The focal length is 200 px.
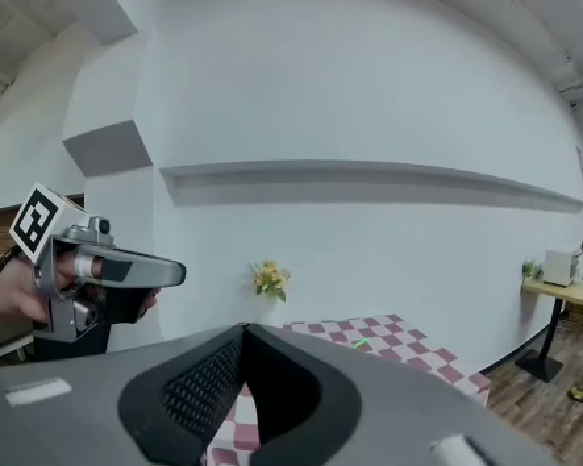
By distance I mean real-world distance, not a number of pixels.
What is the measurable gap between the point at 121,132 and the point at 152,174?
205 millimetres

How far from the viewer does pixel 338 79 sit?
30.72 inches

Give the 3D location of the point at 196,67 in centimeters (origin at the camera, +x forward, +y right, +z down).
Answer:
(68.9, -40.5, -77.9)

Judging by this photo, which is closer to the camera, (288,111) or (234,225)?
(288,111)

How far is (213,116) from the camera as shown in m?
0.71

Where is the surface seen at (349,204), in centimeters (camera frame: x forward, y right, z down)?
(96.2, 28.1, -13.5)

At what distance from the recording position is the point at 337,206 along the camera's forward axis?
0.95m

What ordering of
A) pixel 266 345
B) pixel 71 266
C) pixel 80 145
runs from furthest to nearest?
pixel 80 145, pixel 71 266, pixel 266 345

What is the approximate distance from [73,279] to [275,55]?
1.08 metres

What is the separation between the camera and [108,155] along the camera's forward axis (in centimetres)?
57.0

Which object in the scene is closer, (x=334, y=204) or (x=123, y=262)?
(x=123, y=262)

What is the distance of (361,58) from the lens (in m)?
0.80

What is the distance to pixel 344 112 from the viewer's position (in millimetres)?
783

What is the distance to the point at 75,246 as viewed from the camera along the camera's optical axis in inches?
4.90

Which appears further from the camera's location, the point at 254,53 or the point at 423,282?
the point at 423,282

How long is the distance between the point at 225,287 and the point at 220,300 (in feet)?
0.24

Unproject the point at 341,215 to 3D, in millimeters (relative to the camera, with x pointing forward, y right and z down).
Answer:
(957, 240, -84)

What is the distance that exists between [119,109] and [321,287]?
1150 mm

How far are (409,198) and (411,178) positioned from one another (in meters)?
0.11

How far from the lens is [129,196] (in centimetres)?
64.2

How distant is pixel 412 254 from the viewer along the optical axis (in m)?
1.01

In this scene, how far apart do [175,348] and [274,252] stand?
0.85m

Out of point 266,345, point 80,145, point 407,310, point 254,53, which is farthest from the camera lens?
point 407,310
